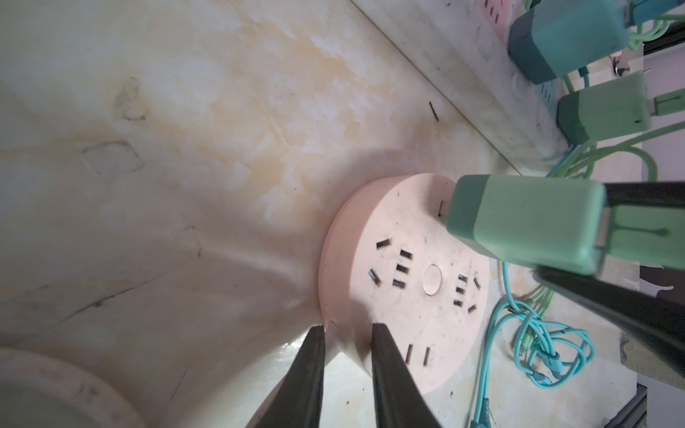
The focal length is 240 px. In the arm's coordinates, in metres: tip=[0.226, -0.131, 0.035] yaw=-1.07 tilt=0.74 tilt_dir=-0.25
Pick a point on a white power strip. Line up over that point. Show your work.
White power strip: at (450, 36)
Where the gripper would land: (345, 340)
Gap right in the picture ~ 0.061 m
Gap up in the picture ~ 0.136 m
Picture right, in the arm's axes = (cos(yaw), sin(yaw)) = (cos(-1.07), sin(-1.07)) = (0.480, -0.877)
Picture up, in the arm's axes = (-sin(yaw), cos(yaw)) = (0.877, 0.480)
Move = gap right * picture right + gap up * picture up = 0.061 * (0.480, -0.877) + 0.136 * (0.877, 0.480) = (0.149, 0.012) m
Target = tip + move = (0.226, -0.131) + (0.149, 0.012) = (0.375, -0.119) m
Distance to move = sqrt(0.149**2 + 0.012**2) = 0.149 m
Already lined up (within 0.02 m)? 0.149 >= 0.02, so no
